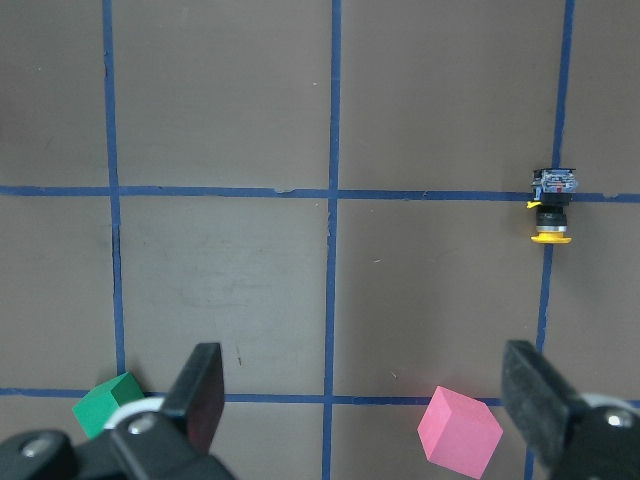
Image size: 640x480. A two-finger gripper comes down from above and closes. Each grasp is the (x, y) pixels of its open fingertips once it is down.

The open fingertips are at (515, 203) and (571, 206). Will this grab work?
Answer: Yes

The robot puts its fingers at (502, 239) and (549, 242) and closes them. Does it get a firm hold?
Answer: No

